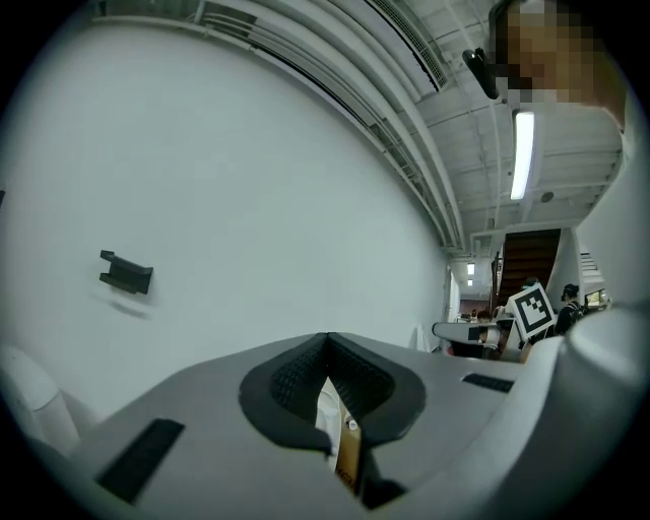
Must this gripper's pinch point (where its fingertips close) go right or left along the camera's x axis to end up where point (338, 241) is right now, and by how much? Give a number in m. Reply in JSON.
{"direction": "right", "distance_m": 0.074}

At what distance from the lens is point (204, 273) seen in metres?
0.460

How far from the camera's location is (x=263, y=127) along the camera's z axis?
598mm

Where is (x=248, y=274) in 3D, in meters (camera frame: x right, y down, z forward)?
(-0.294, 0.057, 0.557)

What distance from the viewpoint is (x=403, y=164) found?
1.399m

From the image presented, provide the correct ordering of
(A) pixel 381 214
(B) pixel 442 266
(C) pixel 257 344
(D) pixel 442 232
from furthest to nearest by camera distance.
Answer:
(B) pixel 442 266, (D) pixel 442 232, (A) pixel 381 214, (C) pixel 257 344

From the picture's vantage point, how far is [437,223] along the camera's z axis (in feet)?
6.436

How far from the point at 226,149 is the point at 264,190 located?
0.812ft

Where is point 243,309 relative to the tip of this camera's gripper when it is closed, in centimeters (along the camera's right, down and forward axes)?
(-32.0, 13.6, 42.6)

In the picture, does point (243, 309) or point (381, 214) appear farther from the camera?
point (381, 214)

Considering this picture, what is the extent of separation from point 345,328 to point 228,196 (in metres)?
0.898

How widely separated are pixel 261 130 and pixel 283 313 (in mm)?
887

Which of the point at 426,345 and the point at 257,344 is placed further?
the point at 426,345

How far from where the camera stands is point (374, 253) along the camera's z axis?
3.540ft

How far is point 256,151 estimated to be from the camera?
0.582 m

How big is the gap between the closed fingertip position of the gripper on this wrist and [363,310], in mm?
939

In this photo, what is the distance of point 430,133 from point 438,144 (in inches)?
21.33

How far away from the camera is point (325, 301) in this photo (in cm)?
78.1

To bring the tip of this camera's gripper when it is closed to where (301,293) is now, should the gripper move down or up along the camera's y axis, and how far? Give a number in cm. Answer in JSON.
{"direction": "down", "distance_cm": 10.0}

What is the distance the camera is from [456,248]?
8.030ft

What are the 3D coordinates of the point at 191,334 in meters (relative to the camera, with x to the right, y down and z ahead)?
(-0.472, 0.265, 0.411)

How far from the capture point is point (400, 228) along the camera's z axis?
55.26 inches

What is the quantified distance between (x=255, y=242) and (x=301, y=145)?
23.88 inches

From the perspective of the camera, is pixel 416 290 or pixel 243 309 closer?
pixel 243 309

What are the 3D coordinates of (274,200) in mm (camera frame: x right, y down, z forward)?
(-220, -265, 637)

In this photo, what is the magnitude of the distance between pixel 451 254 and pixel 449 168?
7.686 feet

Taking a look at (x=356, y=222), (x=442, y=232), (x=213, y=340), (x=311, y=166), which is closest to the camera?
(x=213, y=340)
